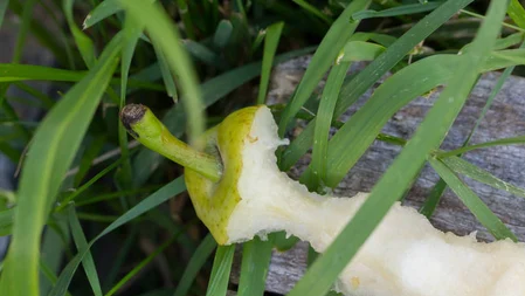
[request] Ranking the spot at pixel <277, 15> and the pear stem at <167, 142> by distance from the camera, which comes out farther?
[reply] the spot at pixel <277, 15>
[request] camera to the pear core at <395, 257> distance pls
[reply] ~227 mm
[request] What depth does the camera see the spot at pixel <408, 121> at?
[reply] ~263 mm
